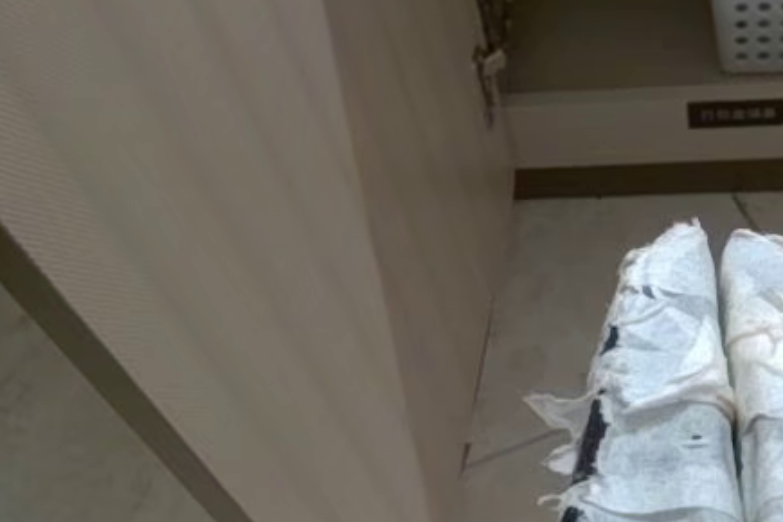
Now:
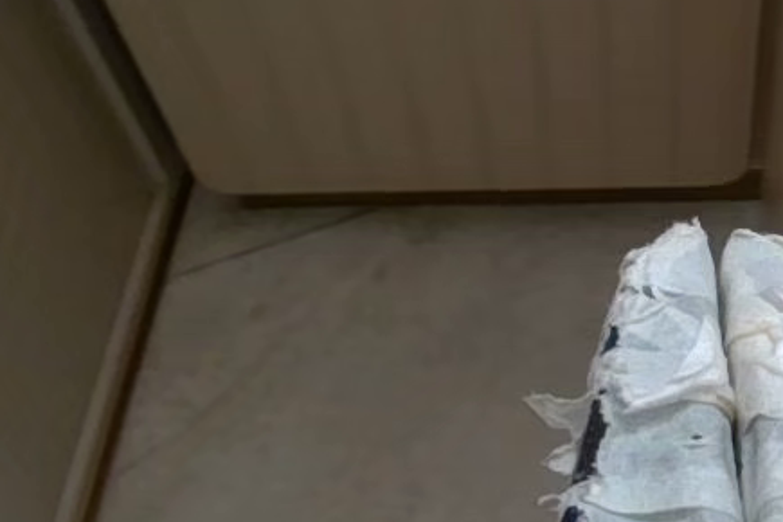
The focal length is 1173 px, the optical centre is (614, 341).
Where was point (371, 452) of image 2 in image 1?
[108, 452]
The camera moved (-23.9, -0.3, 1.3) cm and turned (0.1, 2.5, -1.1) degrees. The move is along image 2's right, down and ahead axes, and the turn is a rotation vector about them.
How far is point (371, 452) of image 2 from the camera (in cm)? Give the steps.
Same point in image 1: (108, 452)
Lens distortion: small
Without the rotation = (108, 452) rotated by (-0.1, -2.5, 1.1) degrees = (44, 446)
Parallax in x = 44 − 371 = -327 px
Pixels from centre = 44 − 614 = -570 px
Depth = (focal length × move right − pixels from centre × move ahead) ÷ parallax = (1173 × (-23.9) − (-570) × 1.3) ÷ (-327) = (-28034.7 − (-741)) ÷ (-327) = -27293.7 ÷ (-327) = 83.5 cm
